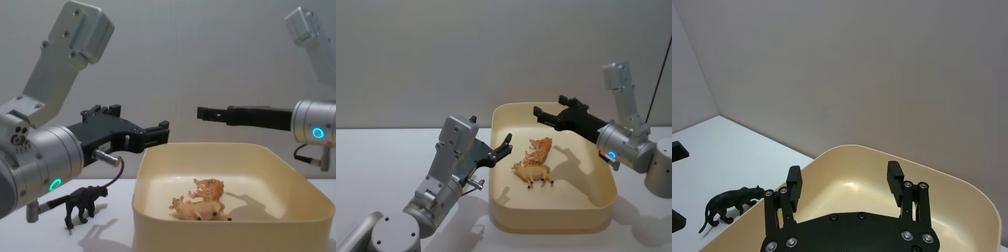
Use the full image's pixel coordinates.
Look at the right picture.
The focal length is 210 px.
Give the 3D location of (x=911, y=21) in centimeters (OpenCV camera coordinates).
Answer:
(7.5, -10.8, 21.2)

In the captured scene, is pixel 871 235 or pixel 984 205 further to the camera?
pixel 984 205

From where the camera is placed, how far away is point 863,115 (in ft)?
1.034

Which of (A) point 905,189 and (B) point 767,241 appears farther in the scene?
(A) point 905,189

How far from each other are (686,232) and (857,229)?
36.9 centimetres

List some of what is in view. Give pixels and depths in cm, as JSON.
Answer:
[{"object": "panther", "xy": [728, 202], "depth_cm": 32.6}]

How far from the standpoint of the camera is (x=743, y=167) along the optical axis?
47.0 cm

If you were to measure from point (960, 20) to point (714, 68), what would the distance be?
0.585 m

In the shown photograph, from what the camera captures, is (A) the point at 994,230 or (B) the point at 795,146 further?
(B) the point at 795,146

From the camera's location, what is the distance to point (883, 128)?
0.305 metres

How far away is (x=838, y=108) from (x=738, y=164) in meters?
0.294

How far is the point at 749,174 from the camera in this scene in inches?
17.75

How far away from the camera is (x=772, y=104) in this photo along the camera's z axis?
46.0cm

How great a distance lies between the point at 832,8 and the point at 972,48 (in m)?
0.168

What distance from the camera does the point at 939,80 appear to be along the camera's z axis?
0.223 meters

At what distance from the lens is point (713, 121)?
0.659 m

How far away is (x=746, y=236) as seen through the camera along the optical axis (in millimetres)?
257

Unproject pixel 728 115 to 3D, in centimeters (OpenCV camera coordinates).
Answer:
(-35.5, -3.3, 65.5)
